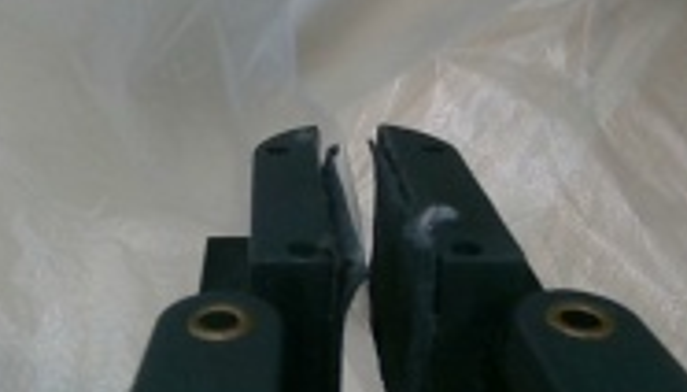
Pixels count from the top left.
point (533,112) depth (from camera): 23 centimeters.
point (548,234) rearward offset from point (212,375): 14 centimeters.
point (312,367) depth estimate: 8 centimeters.
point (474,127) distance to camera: 23 centimeters.
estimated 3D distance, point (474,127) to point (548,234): 4 centimeters.
